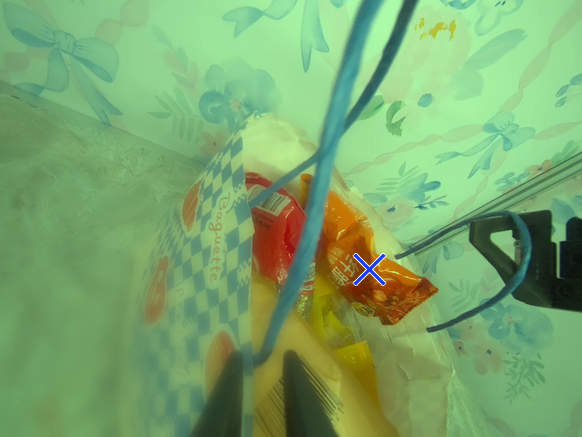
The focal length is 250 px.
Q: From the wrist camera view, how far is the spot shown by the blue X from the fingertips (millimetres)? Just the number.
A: 154
